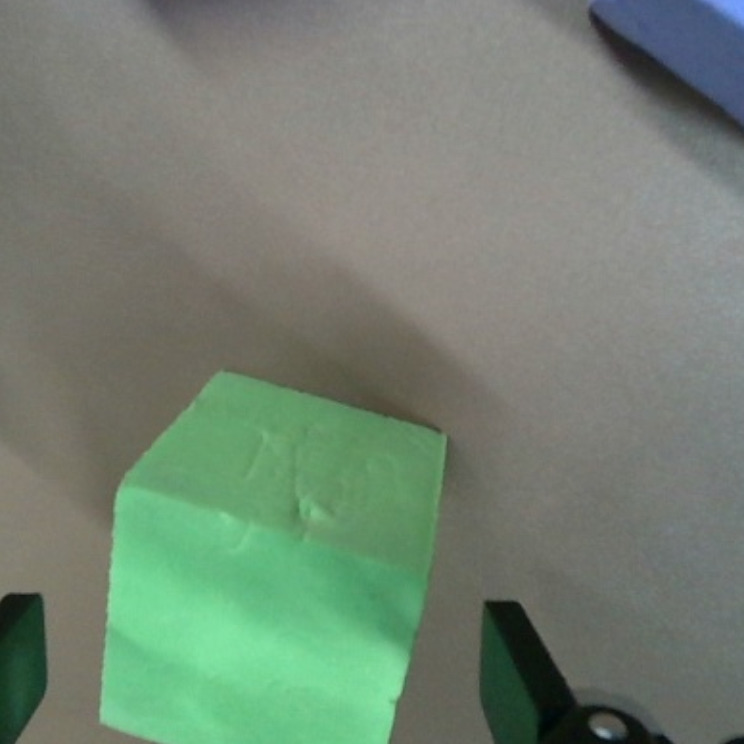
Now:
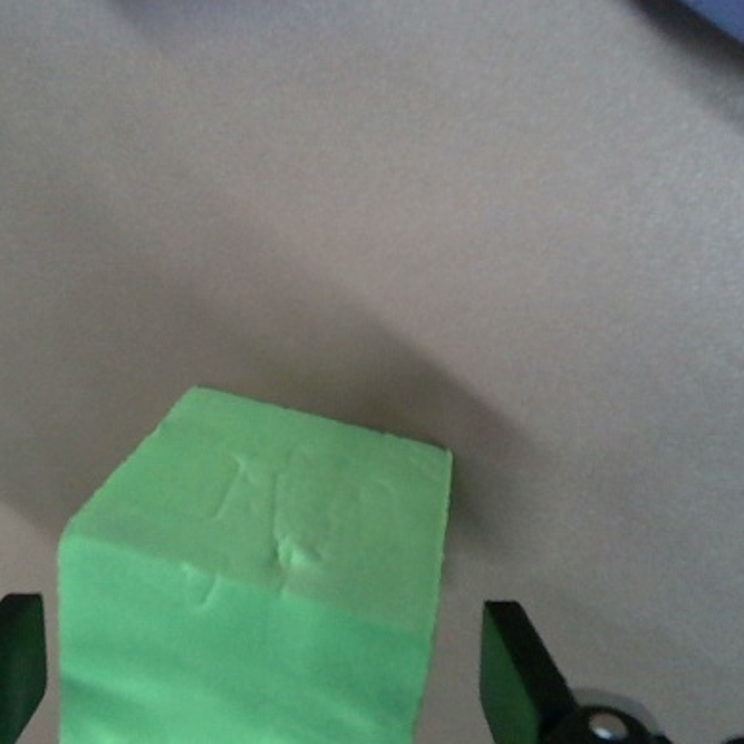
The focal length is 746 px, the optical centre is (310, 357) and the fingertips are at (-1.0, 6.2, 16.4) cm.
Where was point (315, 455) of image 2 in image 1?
[328, 432]
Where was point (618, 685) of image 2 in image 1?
[600, 666]
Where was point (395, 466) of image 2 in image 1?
[397, 444]
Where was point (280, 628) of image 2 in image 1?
[300, 568]
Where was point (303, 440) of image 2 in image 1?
[318, 419]
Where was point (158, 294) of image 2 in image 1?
[192, 288]
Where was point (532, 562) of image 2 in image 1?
[512, 533]
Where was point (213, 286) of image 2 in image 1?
[242, 283]
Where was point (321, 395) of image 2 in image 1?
[332, 381]
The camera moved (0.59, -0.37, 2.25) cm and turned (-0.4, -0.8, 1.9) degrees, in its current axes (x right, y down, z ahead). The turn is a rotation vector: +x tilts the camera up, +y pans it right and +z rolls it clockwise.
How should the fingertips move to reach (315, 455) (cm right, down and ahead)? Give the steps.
Match in image 1: (328, 432)
Lens distortion: small
Corrected for the turn = (328, 432) rotated by (0.4, 0.8, -1.9) degrees = (341, 426)
Parallax in y = 426 - 455 = -29 px
Pixels from centre = 426 - 357 = 69 px
Depth = (focal length * move down - pixels from centre * move ahead) / parallax = (746 * (-0.37) - 69 * 2.25) / (-29) = (-276.02 - 155.25) / (-29) = -431.27 / (-29) = 14.9 cm
Right of the camera = (x - centre x) * depth / focal length = (315 - 310) * 14.9 / 746 = 0.1 cm
Down from the camera = (y - centre y) * depth / focal length = (455 - 357) * 14.9 / 746 = 2.0 cm
From the fingertips = (right, down, depth) - fingertips = (0.1, 2.0, 14.9) - (-1.0, 6.2, 16.4) = (1.1, -4.2, -1.5) cm
Would closing now pinch that exact spot? no
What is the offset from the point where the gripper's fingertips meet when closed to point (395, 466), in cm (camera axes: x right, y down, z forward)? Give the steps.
Match in image 1: (397, 444)
Lens distortion: small
Corrected for the turn = (397, 444) rotated by (0.4, 0.8, -1.9) degrees = (410, 436)
Parallax in y = 436 - 466 = -30 px
Pixels from centre = 436 - 357 = 79 px
Depth = (focal length * move down - pixels from centre * move ahead) / parallax = (746 * (-0.37) - 79 * 2.25) / (-30) = (-276.02 - 177.75) / (-30) = -453.77 / (-30) = 15.1 cm
Right of the camera = (x - centre x) * depth / focal length = (395 - 310) * 15.1 / 746 = 1.7 cm
Down from the camera = (y - centre y) * depth / focal length = (466 - 357) * 15.1 / 746 = 2.2 cm
From the fingertips = (right, down, depth) - fingertips = (1.7, 2.2, 15.1) - (-1.0, 6.2, 16.4) = (2.7, -4.0, -1.3) cm
Would closing now pinch that exact spot? no
